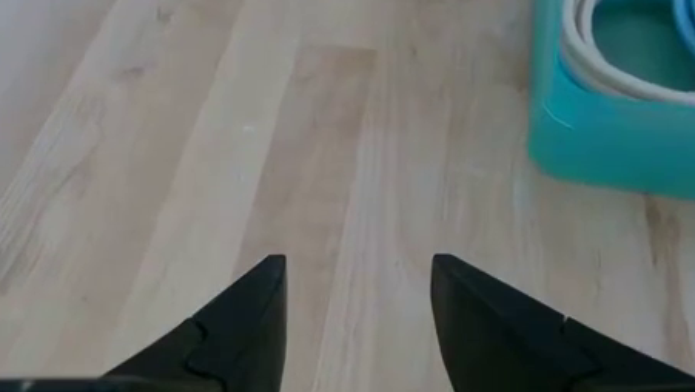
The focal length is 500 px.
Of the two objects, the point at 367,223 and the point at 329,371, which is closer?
the point at 329,371

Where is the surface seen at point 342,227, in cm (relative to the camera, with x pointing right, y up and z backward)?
(-0.3, -1.5, -24.6)

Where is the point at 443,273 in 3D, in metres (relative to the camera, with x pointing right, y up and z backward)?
(0.019, -0.015, -0.101)

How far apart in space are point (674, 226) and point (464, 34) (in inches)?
6.05

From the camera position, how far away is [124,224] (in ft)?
0.821

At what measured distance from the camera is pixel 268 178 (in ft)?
0.860

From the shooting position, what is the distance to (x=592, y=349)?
0.223 ft

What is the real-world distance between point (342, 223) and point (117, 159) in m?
0.133

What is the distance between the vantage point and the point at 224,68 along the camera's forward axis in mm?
303

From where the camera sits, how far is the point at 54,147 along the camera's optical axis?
276 mm

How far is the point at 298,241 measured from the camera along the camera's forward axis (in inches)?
9.59

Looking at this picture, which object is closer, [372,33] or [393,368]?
[393,368]

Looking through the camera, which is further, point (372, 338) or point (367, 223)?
point (367, 223)

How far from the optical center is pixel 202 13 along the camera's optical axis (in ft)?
1.081

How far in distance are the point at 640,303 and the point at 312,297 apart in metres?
0.143

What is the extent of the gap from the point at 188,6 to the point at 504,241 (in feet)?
0.838

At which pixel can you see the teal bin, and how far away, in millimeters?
[677, 133], 214 millimeters

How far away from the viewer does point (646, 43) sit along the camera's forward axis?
0.972 feet
